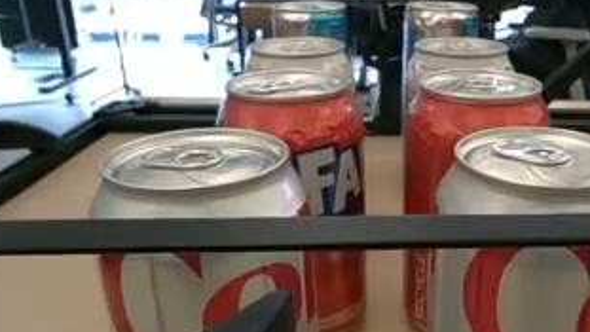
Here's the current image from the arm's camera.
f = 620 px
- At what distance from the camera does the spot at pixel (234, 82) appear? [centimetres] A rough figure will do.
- 29 cm
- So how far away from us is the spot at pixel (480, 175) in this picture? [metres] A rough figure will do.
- 0.17 m
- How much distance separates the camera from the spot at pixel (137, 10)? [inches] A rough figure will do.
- 168 in
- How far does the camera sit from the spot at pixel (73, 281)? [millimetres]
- 466 mm
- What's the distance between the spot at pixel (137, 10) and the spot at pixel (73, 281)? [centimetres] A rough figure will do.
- 404 cm
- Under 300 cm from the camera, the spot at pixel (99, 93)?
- No
